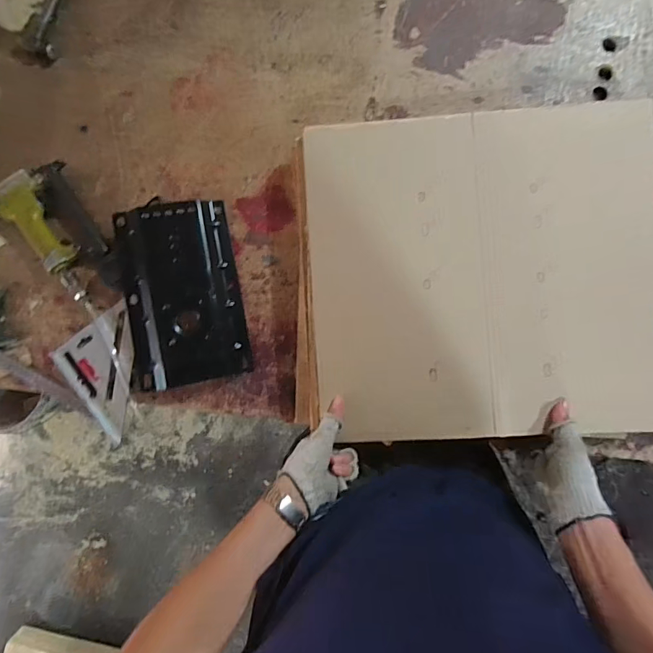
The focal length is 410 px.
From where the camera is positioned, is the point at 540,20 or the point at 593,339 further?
the point at 540,20

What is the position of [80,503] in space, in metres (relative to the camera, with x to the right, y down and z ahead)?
(-0.844, 0.598, 1.366)

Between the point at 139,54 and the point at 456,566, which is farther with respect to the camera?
the point at 139,54

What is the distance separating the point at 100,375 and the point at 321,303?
1.222 ft

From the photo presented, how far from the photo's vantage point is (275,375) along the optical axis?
2.098 feet

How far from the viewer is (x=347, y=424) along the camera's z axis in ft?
1.868

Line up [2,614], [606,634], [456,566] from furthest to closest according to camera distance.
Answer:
[2,614], [606,634], [456,566]

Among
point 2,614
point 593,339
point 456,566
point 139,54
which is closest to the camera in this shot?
point 456,566

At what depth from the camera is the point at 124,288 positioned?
59.5 centimetres

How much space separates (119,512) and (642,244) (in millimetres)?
1552

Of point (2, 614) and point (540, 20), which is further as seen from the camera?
point (2, 614)

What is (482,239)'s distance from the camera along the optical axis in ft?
1.872

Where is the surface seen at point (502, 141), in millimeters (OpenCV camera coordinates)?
(235, -252, 565)

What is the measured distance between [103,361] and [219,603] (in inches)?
15.23

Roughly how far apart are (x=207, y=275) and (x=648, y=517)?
1.466m

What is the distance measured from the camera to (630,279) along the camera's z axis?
552 millimetres

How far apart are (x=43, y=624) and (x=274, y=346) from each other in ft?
4.936

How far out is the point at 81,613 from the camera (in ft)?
4.474

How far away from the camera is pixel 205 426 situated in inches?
53.61

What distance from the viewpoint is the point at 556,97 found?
0.632 m

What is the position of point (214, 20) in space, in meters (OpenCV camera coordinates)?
(-0.182, -0.491, 0.622)

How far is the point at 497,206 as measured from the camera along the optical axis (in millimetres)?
570

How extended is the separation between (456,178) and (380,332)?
23.2 cm
